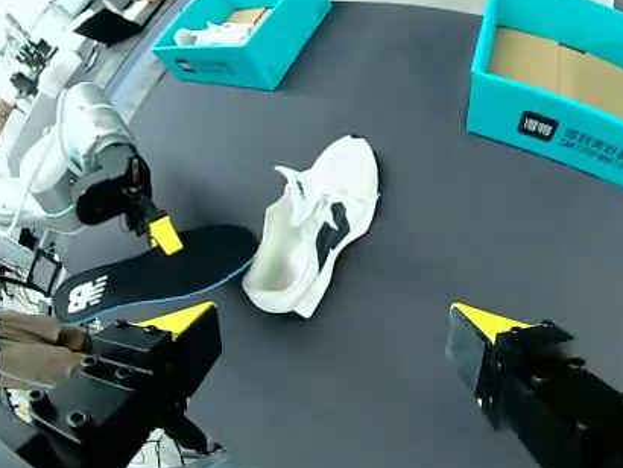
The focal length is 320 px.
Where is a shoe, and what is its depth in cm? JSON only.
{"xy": [322, 213], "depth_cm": 41.1}
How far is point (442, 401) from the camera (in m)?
0.347
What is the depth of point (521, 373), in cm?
5.8
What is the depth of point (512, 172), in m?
0.440
